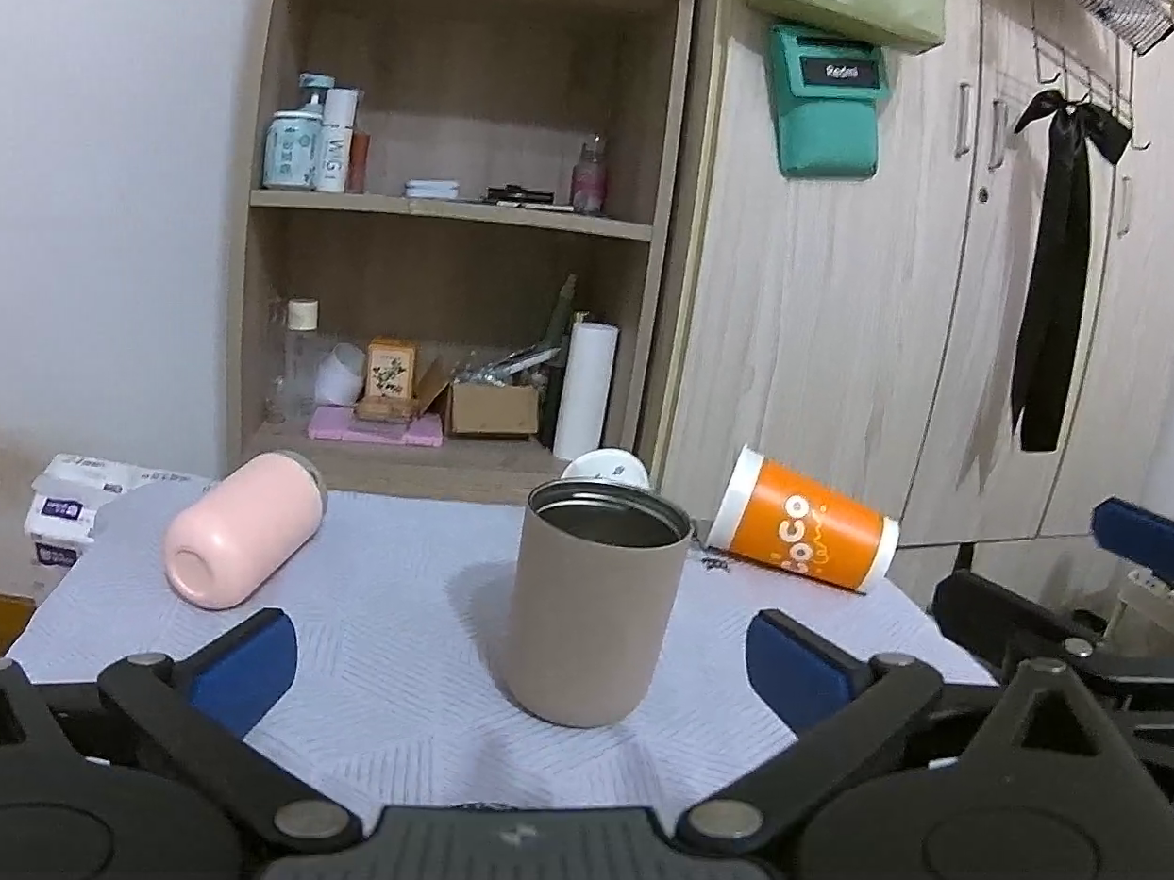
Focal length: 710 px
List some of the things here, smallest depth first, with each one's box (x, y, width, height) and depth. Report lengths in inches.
beige metal tumbler: [503, 479, 189, 248]; 11.4 in
pink cup: [163, 452, 164, 158]; 13.8 in
orange paper cup: [709, 447, 189, 146]; 18.8 in
teal pouch: [768, 24, 121, 154]; 25.0 in
black ribbon: [1011, 90, 121, 363]; 28.0 in
wooden shelf: [250, 189, 403, 53]; 28.0 in
wooden shelf: [243, 423, 322, 82]; 34.2 in
white paper roll: [553, 321, 65, 140]; 35.6 in
small cardboard box: [444, 383, 95, 55]; 36.7 in
small cardboard box: [364, 338, 54, 64]; 38.6 in

